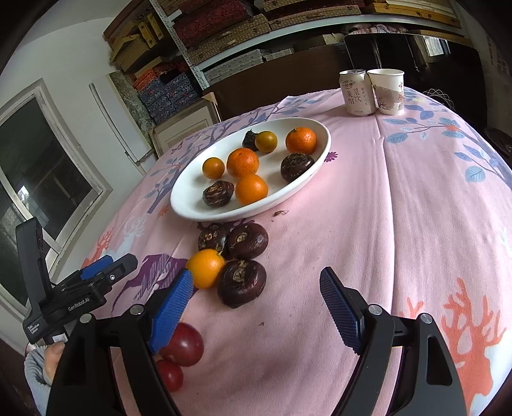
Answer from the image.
the chestnut at (x=242, y=282) real width: 5 cm.
viewer distance to the chestnut at (x=242, y=282): 15 cm.
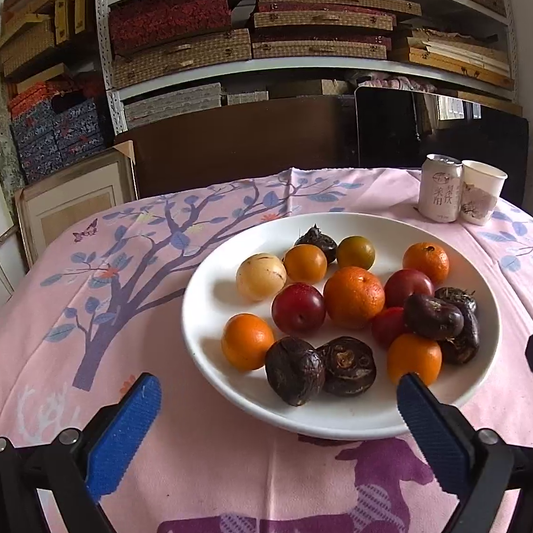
the biggest at (x=354, y=298) real width: 5 cm.
viewer distance to the biggest at (x=354, y=298): 19 cm.
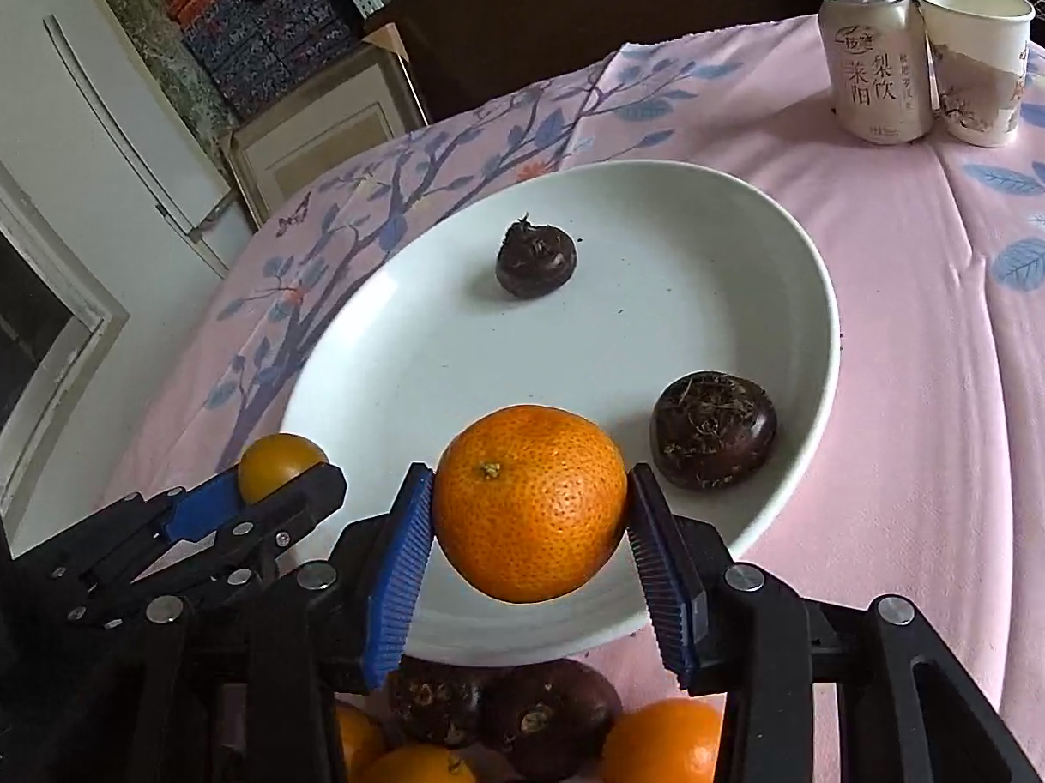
the dimpled orange at (x=530, y=514) real width: 4 cm.
viewer distance to the dimpled orange at (x=530, y=514): 10 cm.
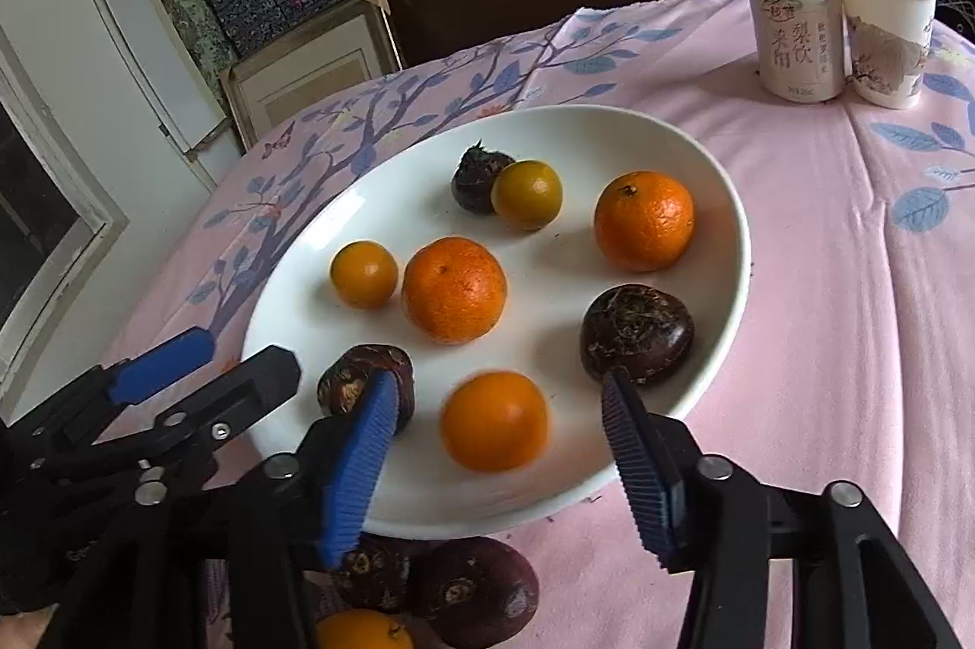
the small orange at (x=495, y=422) real width: 4 cm.
viewer distance to the small orange at (x=495, y=422): 15 cm.
